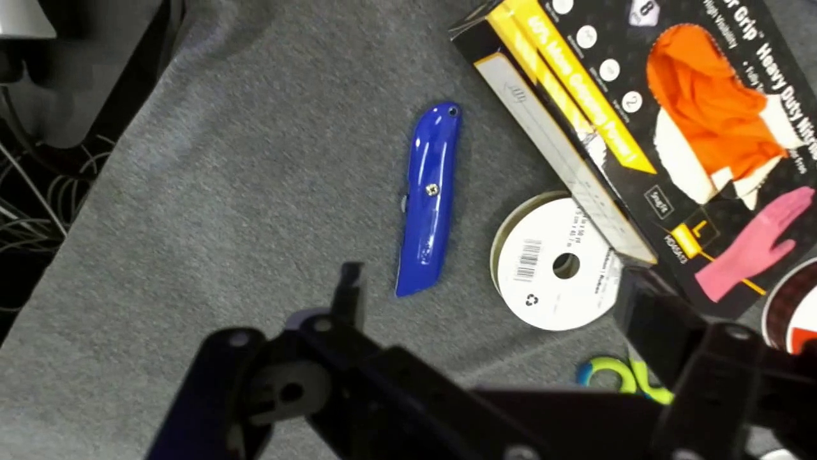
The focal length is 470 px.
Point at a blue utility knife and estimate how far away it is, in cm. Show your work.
Pixel: (429, 199)
Endpoints: (419, 291), (438, 104)
Apparent span = sqrt((438 - 419)^2 + (291 - 104)^2) = 188 px
Actual span: about 13.3 cm
Depth = focal length * actual span / apparent span = 470 * 13.3 / 188 = 33.2 cm
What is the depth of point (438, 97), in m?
0.312
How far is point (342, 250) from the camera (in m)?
0.340
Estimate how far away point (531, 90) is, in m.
0.247
